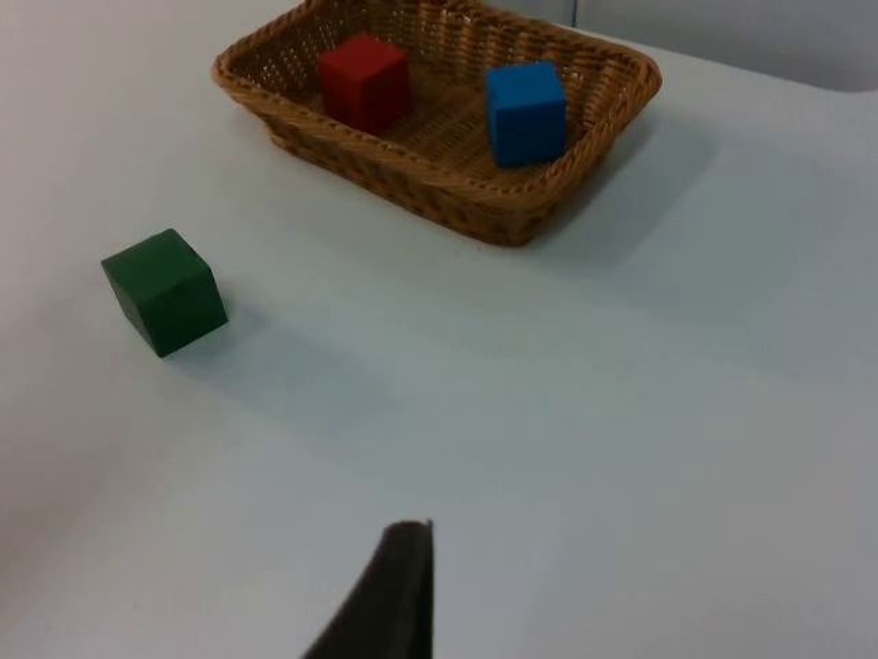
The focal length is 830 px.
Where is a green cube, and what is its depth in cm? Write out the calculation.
Position in the image: (166, 291)
Opposite edges: (142, 242), (192, 341)
Apparent span = √((192 - 142)² + (341 - 242)²) = 111 px
True span ≈ 6.8 cm
Distance = focal length · true span / apparent span = 830 · 6.8 / 111 = 50.8 cm
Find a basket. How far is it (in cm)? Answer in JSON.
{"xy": [453, 192], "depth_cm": 53.0}
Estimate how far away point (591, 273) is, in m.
0.555
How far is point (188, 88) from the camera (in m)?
0.720
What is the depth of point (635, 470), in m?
0.454
